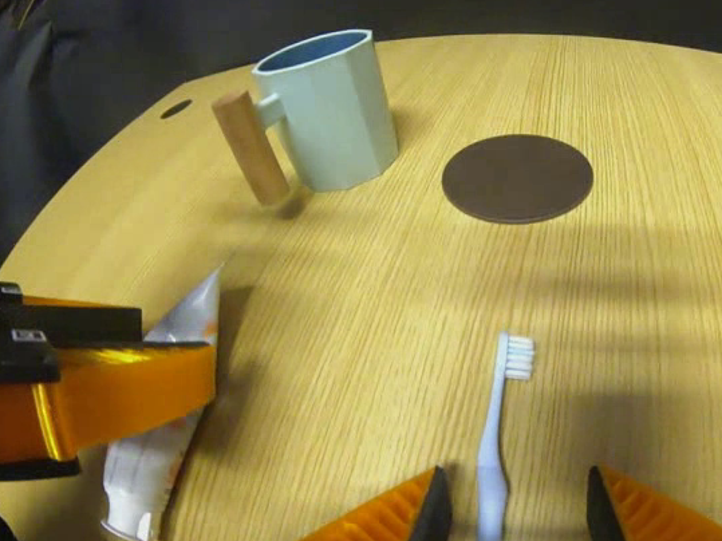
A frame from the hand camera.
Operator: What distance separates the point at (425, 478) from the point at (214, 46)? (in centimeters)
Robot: 70
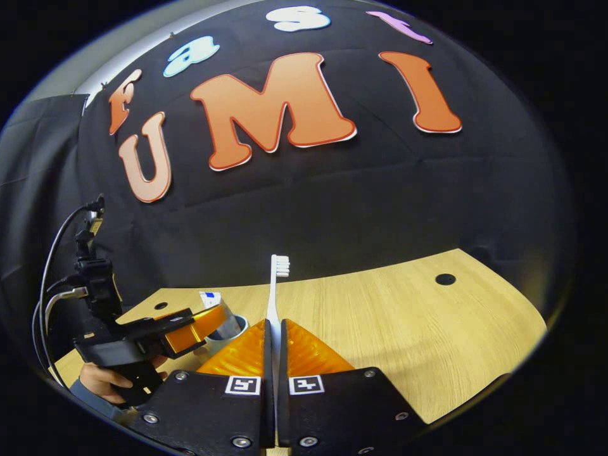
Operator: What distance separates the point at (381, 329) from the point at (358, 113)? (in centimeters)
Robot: 48
